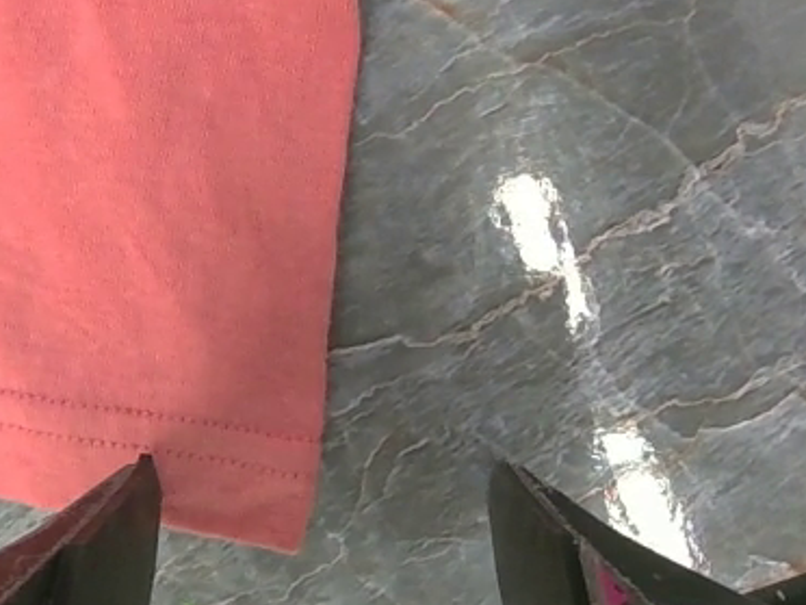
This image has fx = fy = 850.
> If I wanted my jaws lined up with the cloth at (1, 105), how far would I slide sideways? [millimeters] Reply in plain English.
Seen from the wrist camera, the cloth at (1, 105) is offset from the fingertips by 57 mm left.
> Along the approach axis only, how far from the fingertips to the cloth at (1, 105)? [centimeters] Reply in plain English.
The approach-axis offset between the TCP and the cloth at (1, 105) is 5.0 cm.
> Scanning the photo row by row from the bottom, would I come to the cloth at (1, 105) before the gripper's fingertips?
No.
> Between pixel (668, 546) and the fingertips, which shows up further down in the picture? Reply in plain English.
Pixel (668, 546) is further down in the picture.
